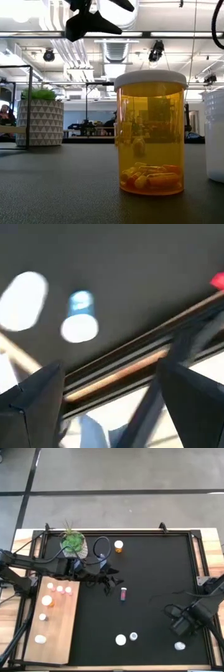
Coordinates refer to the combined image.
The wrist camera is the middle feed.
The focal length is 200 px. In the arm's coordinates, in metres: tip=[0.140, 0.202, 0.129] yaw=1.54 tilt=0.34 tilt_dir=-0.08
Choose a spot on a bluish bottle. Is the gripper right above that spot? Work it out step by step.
Bluish bottle: pixel (79, 317)
Spot straight below the gripper: (109, 272)
Gap right in the image ≈ -0.026 m
Gap up in the image ≈ -0.018 m
Image right, in the arm's axes = (cos(yaw), sin(yaw)) = (cos(1.54), sin(1.54)) = (0.031, 1.000)
Image up, in the arm's axes = (-sin(yaw), cos(yaw)) = (-1.000, 0.031)
Move = gap right × image right + gap up × image up = -0.026 × (0.031, 1.000) + (-0.018) × (-1.000, 0.031) = (0.017, -0.027) m
New position = tip + move = (0.140, 0.202) + (0.017, -0.027) = (0.157, 0.175) m
Length of the move = √(0.017² + (-0.027)²) = 0.032 m
Lined up (within 0.02 m)? 0.032 ≥ 0.02, so no
